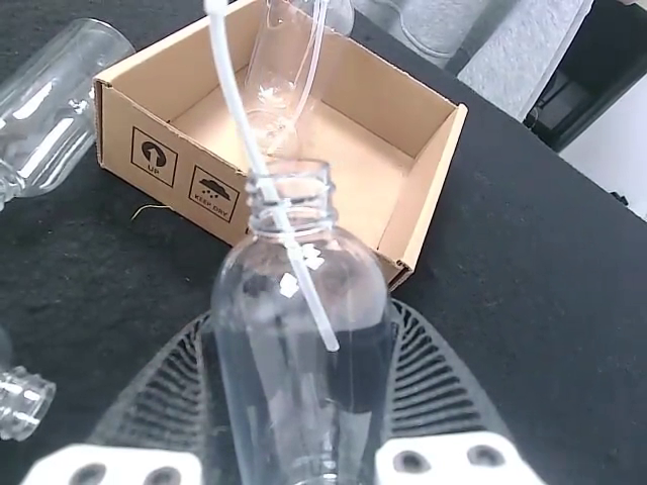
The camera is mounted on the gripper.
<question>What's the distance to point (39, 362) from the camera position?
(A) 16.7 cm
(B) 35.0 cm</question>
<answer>A</answer>
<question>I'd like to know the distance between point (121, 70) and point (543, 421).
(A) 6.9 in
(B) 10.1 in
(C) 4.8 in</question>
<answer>B</answer>
